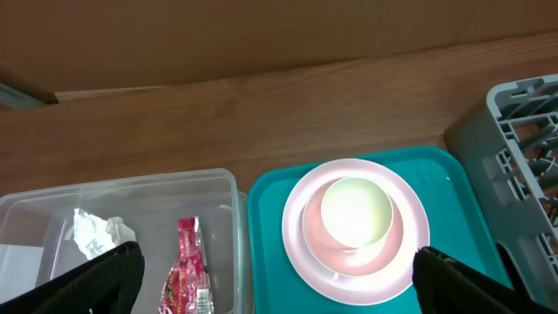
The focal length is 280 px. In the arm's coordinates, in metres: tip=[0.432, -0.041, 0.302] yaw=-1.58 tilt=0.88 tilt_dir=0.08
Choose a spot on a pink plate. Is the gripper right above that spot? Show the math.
Pink plate: at (363, 290)
Where the gripper would land: (304, 276)
Error right in the picture ≈ 0.071 m
Error up in the picture ≈ -0.016 m
Picture right, in the arm's axes = (cos(yaw), sin(yaw)) = (cos(-1.58), sin(-1.58)) = (-0.009, -1.000)
Picture up, in the arm's axes = (-sin(yaw), cos(yaw)) = (1.000, -0.009)
Move = error right × picture right + error up × picture up = 0.071 × (-0.009, -1.000) + (-0.016) × (1.000, -0.009) = (-0.017, -0.071) m
Target = tip + move = (0.432, -0.041) + (-0.017, -0.071) = (0.415, -0.112) m
Distance to move = √((-0.017)² + (-0.071)²) = 0.073 m
Lined up (within 0.02 m)? 0.073 ≥ 0.02, so no
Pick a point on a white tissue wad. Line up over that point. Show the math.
White tissue wad: at (99, 235)
Where the gripper would land: (304, 276)
Error right in the picture ≈ -0.259 m
Error up in the picture ≈ 0.047 m
Picture right, in the arm's axes = (cos(yaw), sin(yaw)) = (cos(-1.58), sin(-1.58)) = (-0.009, -1.000)
Picture up, in the arm's axes = (-sin(yaw), cos(yaw)) = (1.000, -0.009)
Move = error right × picture right + error up × picture up = -0.259 × (-0.009, -1.000) + 0.047 × (1.000, -0.009) = (0.049, 0.259) m
Target = tip + move = (0.432, -0.041) + (0.049, 0.259) = (0.481, 0.218) m
Distance to move = √(0.049² + 0.259²) = 0.264 m
Already lined up (within 0.02 m)? 0.264 ≥ 0.02, so no
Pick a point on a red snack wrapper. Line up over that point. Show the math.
Red snack wrapper: at (187, 297)
Where the gripper would land: (304, 276)
Error right in the picture ≈ -0.149 m
Error up in the picture ≈ -0.026 m
Picture right, in the arm's axes = (cos(yaw), sin(yaw)) = (cos(-1.58), sin(-1.58)) = (-0.009, -1.000)
Picture up, in the arm's axes = (-sin(yaw), cos(yaw)) = (1.000, -0.009)
Move = error right × picture right + error up × picture up = -0.149 × (-0.009, -1.000) + (-0.026) × (1.000, -0.009) = (-0.025, 0.149) m
Target = tip + move = (0.432, -0.041) + (-0.025, 0.149) = (0.407, 0.108) m
Distance to move = √((-0.025)² + 0.149²) = 0.151 m
Already lined up (within 0.02 m)? 0.151 ≥ 0.02, so no
